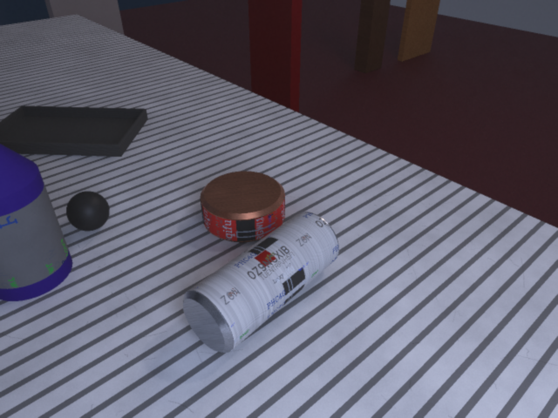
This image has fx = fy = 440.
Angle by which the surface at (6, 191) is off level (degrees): 54 degrees
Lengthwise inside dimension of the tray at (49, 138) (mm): 185 mm
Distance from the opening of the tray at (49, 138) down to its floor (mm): 15 mm
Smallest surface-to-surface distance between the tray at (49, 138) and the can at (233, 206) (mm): 170 mm
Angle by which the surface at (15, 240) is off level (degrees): 90 degrees
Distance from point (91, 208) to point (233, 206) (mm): 136 mm
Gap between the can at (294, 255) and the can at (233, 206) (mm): 25 mm
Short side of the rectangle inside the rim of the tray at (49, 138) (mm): 111 mm
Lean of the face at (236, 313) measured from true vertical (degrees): 38 degrees
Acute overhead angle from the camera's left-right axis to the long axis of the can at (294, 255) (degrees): 49 degrees
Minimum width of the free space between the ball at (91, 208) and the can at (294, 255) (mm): 153 mm
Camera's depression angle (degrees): 36 degrees
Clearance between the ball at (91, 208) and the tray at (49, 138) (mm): 127 mm
